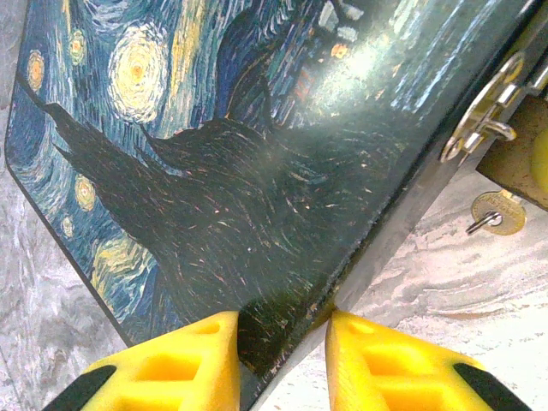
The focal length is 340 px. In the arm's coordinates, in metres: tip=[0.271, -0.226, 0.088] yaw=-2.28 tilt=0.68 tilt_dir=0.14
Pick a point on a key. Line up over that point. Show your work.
Key: pixel (497, 216)
Where the gripper would land: (279, 330)
Error right in the picture ~ 0.053 m
Error up in the picture ~ 0.029 m
Picture right, in the arm's axes = (cos(yaw), sin(yaw)) = (cos(-2.28), sin(-2.28)) = (-0.651, -0.759)
Picture up, in the arm's axes = (-sin(yaw), cos(yaw)) = (0.759, -0.651)
Move = error right * picture right + error up * picture up = 0.053 * (-0.651, -0.759) + 0.029 * (0.759, -0.651) = (-0.012, -0.059) m
Goal = tip + move = (0.271, -0.226) + (-0.012, -0.059) = (0.259, -0.285) m
Length of the move = sqrt((-0.012)**2 + (-0.059)**2) = 0.060 m
Lined up already (within 0.02 m)? 0.060 >= 0.02, so no
